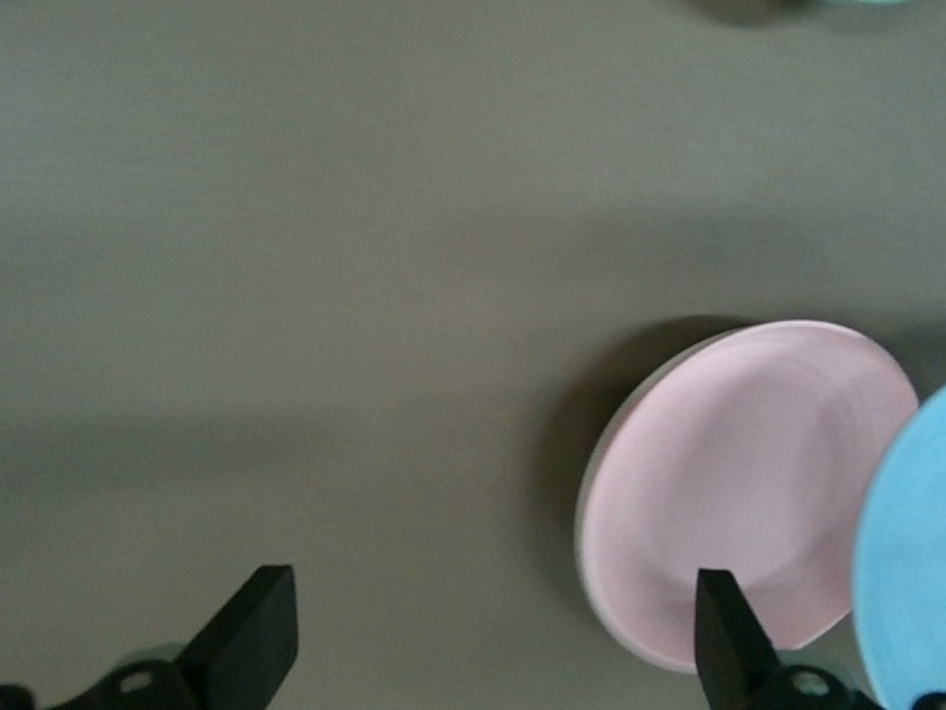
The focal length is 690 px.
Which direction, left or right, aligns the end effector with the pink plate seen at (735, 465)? Right, I think.
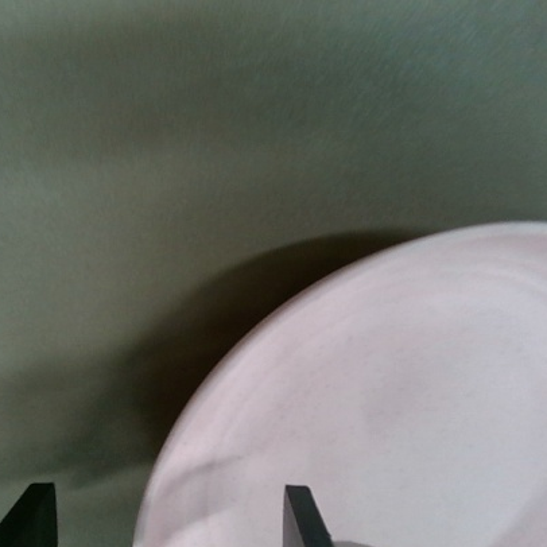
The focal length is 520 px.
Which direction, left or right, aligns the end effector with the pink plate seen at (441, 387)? Right, I think.
